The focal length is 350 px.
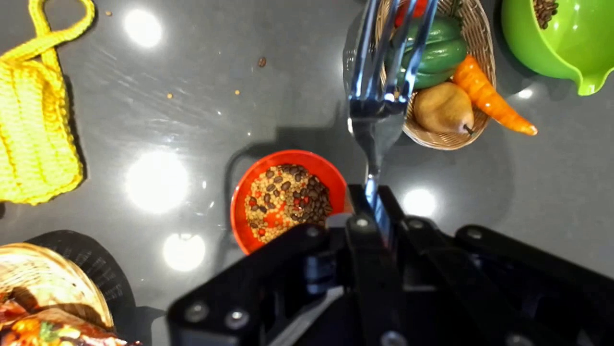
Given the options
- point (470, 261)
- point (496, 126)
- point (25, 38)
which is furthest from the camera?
point (496, 126)

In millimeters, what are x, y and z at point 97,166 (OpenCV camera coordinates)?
(-236, -7, 396)

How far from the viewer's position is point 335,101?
464 mm

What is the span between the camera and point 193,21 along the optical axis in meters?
0.420

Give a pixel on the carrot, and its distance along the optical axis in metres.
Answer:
(491,99), 0.428 metres

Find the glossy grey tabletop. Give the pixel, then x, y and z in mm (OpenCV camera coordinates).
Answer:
(287, 95), at (-25, -98, 449)

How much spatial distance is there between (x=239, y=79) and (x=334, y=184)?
175 millimetres

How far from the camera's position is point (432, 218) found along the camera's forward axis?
498 mm

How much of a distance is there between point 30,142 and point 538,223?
67.3 centimetres

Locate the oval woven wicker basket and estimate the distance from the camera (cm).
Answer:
(441, 143), 45.3 cm

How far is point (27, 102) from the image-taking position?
0.343 m

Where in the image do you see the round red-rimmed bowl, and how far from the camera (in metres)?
[326,173], 0.421 metres

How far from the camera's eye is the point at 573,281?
9.7 centimetres

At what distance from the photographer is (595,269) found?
1.860 ft

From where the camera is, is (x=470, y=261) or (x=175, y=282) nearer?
(x=470, y=261)

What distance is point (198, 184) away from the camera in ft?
1.386

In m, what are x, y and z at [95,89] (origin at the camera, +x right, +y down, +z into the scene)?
(-0.238, -0.093, 0.395)

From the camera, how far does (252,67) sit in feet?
1.435

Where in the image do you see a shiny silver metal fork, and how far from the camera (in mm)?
(377, 126), 154 mm

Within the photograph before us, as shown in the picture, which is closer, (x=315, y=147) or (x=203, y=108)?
(x=203, y=108)

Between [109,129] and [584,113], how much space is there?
0.687 metres

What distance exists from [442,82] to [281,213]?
0.847 ft
